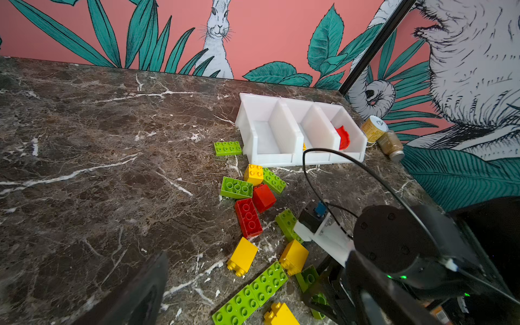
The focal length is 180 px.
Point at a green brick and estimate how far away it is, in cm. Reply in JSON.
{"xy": [237, 188], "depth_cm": 37.5}
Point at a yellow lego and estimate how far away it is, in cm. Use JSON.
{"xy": [241, 261], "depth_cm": 28.2}
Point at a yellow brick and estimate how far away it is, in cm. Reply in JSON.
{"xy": [253, 175], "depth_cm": 37.7}
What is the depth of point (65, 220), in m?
0.268
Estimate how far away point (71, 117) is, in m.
0.364
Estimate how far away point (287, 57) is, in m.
0.692
